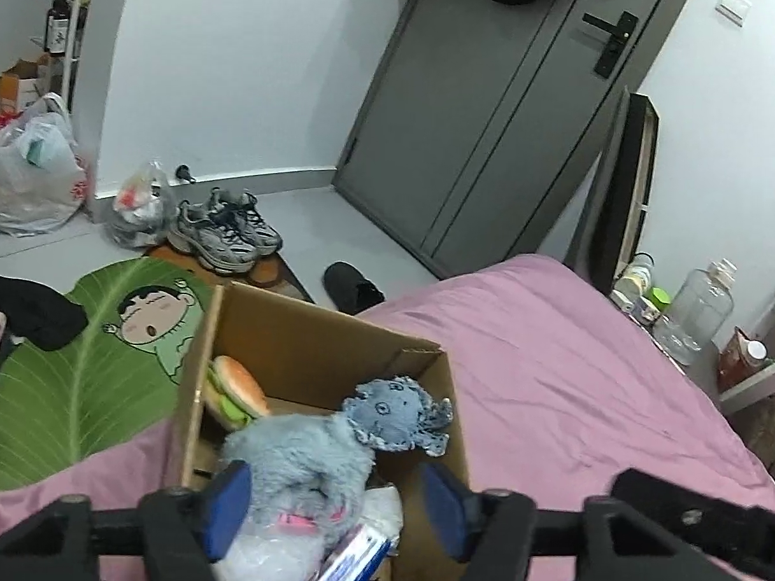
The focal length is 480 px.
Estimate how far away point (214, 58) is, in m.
1.019
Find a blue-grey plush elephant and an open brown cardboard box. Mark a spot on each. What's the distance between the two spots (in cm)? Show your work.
Blue-grey plush elephant: at (395, 413), depth: about 29.0 cm
Open brown cardboard box: at (456, 436), depth: about 27.6 cm
Gap in the image plane: about 3.7 cm
Depth gap = 29.0 - 27.6 = 1.4 cm
Total distance = sqrt(gap in the image plane^2 + depth gap^2) = sqrt(3.7^2 + 1.4^2) = 4.0 cm
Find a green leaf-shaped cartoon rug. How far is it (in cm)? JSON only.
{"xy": [90, 366], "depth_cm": 83.2}
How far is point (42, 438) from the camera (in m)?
0.691
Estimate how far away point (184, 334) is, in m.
0.978
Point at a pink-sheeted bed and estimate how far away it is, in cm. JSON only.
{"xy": [567, 372], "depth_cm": 52.0}
